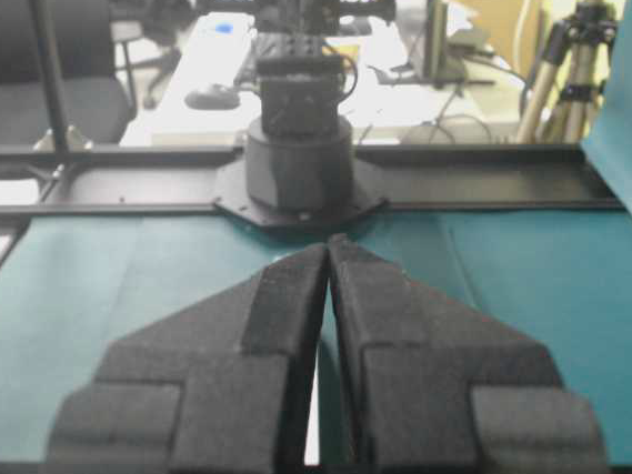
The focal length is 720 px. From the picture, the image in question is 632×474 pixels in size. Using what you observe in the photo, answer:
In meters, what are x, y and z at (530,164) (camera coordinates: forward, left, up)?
(0.665, -0.196, 0.066)

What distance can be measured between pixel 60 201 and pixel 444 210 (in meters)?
0.314

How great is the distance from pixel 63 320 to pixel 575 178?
1.451 ft

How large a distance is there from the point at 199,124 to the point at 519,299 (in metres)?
1.172

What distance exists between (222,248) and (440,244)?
0.159 metres

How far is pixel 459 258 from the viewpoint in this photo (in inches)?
20.17

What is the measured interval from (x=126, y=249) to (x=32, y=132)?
933 mm

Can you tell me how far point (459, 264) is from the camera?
50.5cm

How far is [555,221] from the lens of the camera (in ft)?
1.858

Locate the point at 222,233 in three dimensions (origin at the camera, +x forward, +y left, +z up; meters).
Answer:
(0.546, 0.071, 0.003)

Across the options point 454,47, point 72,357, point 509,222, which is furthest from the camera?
point 454,47

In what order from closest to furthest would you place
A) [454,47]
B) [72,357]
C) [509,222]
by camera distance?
1. [72,357]
2. [509,222]
3. [454,47]

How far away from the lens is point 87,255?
0.525 meters

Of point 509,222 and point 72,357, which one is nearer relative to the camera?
point 72,357

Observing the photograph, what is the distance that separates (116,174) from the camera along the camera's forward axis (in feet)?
2.123

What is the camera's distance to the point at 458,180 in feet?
2.075

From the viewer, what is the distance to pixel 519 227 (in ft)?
1.825

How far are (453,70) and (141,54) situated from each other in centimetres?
118.1

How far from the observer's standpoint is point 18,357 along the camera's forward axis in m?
0.423

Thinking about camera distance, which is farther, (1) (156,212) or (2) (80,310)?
(1) (156,212)

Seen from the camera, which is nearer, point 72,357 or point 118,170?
point 72,357

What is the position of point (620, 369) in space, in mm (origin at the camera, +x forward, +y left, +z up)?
(410, -172, -75)

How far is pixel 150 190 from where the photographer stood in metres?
0.621
